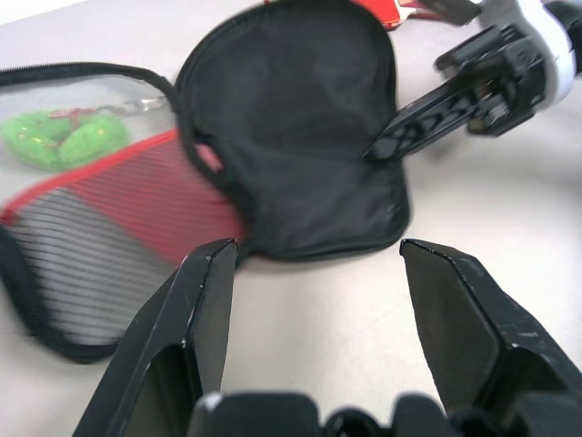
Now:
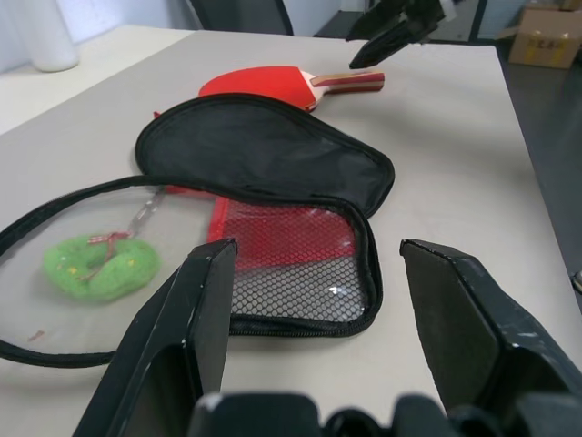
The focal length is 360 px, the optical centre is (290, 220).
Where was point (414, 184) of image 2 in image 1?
hidden
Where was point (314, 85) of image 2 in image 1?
[401, 4]
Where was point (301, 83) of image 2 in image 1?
[389, 3]
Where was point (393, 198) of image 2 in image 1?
hidden
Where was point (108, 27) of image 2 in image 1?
out of view
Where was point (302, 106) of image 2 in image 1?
[385, 25]
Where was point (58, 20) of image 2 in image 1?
out of view
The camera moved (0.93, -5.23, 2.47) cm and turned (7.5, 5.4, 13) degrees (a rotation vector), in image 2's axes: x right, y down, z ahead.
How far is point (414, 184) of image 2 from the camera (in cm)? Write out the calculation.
Same point in image 1: hidden, so can't triangulate
Depth by eye ≈ 32.3 cm
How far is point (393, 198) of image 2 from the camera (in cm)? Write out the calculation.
Same point in image 1: hidden, so can't triangulate
Depth by eye ≈ 30.7 cm
